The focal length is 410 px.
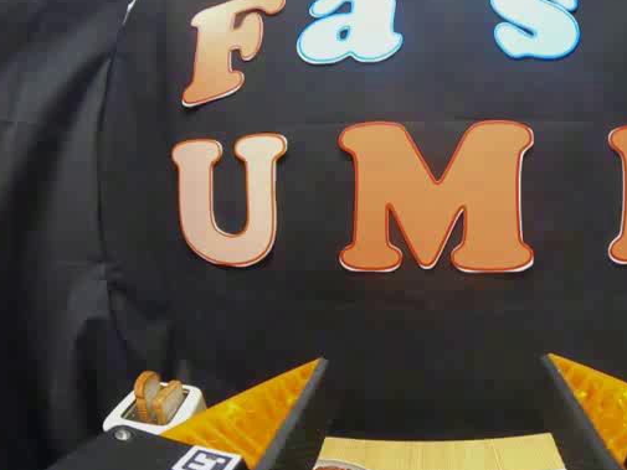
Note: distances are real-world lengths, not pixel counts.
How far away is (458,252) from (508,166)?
0.664 ft

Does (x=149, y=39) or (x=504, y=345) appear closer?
(x=504, y=345)

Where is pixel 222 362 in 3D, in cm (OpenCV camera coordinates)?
(-23.4, 34.7, 92.4)

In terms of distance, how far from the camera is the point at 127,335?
0.987 metres

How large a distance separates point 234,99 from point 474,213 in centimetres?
58.8

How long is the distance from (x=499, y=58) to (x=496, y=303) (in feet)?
1.780

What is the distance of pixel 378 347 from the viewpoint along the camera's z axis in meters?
0.773

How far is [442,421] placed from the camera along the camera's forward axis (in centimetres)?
73.1

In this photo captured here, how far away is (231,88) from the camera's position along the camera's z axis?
0.859 metres

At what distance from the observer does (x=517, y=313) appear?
2.209 ft

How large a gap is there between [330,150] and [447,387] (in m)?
0.584

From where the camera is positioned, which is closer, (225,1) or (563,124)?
(563,124)

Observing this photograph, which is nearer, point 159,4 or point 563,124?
point 563,124

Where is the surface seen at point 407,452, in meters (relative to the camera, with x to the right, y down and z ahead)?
(0.136, 0.463, 0.637)

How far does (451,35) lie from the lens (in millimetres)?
678

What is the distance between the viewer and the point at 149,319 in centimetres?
99.8

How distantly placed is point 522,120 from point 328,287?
523 millimetres

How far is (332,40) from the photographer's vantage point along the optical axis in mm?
767

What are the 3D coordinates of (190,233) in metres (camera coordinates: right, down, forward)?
(-0.288, 0.002, 0.918)

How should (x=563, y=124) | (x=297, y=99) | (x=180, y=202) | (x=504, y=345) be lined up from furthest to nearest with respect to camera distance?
(x=180, y=202) → (x=297, y=99) → (x=504, y=345) → (x=563, y=124)

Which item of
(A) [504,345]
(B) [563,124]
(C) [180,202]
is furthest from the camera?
(C) [180,202]

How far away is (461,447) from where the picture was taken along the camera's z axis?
0.621 m

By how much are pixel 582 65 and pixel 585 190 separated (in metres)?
0.292
